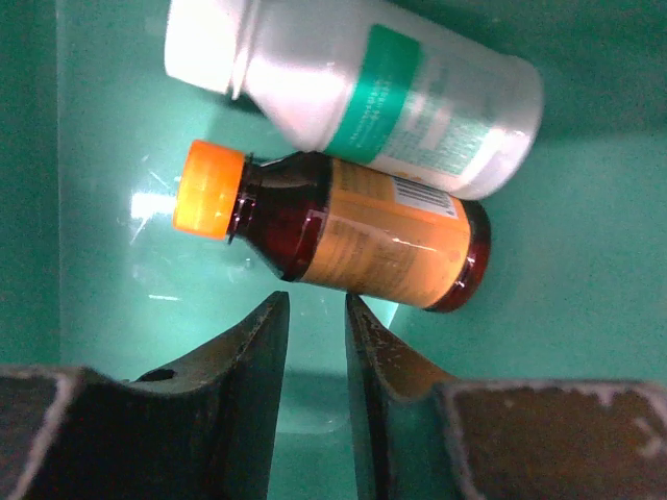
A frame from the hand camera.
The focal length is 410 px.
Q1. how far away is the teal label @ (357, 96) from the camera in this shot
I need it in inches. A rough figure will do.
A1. 4

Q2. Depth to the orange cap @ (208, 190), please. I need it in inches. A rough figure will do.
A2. 4

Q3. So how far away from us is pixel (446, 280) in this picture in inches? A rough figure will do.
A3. 5

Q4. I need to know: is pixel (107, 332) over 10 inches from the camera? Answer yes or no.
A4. No

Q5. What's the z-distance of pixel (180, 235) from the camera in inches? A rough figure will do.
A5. 6

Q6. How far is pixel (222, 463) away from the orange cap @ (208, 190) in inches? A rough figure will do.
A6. 3

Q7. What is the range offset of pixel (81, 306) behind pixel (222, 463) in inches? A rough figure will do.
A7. 4

